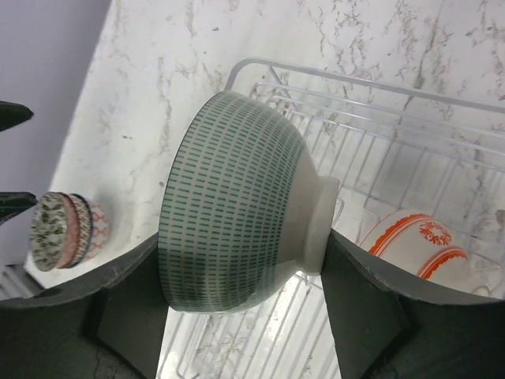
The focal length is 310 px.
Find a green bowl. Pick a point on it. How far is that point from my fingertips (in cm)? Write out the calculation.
Where the fingertips would meet: at (247, 233), depth ≈ 14.9 cm
Green bowl: at (230, 246), depth ≈ 11.2 cm
Forward = object depth − fingertip depth = 11.2 − 14.9 = -3.7 cm
Right of the fingertips ≈ -0.5 cm
Down from the fingertips ≈ 0.0 cm
Distance = √(forward² + right² + down²) = √((-3.7)² + (-0.5)² + 0.0²) = 3.7 cm
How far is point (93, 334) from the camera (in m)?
0.07
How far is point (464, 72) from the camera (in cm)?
30.6
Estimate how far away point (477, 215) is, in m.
0.29
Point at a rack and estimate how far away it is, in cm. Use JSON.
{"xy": [402, 148], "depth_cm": 32.4}
